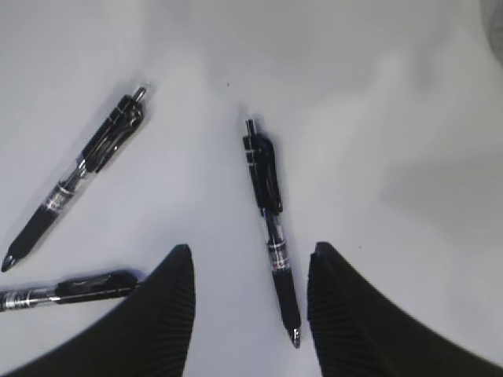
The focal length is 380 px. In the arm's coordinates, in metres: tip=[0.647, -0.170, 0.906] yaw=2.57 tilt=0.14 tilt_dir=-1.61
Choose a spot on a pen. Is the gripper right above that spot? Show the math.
Pen: pixel (259, 148)
Going straight down, the gripper lands at: (257, 166)
Error right in the picture: about 0.001 m
Error up in the picture: about 0.009 m
Picture right, in the arm's axes = (cos(yaw), sin(yaw)) = (cos(2.57), sin(2.57)) = (-0.841, 0.541)
Picture up, in the arm's axes = (-sin(yaw), cos(yaw)) = (-0.541, -0.841)
Move = error right * picture right + error up * picture up = 0.001 * (-0.841, 0.541) + 0.009 * (-0.541, -0.841) = (-0.006, -0.007) m
Target = tip + move = (0.647, -0.170) + (-0.006, -0.007) = (0.641, -0.177) m
Distance to move = sqrt((-0.006)^2 + (-0.007)^2) = 0.009 m
Lined up (within 0.02 m)? 0.009 < 0.02, so yes
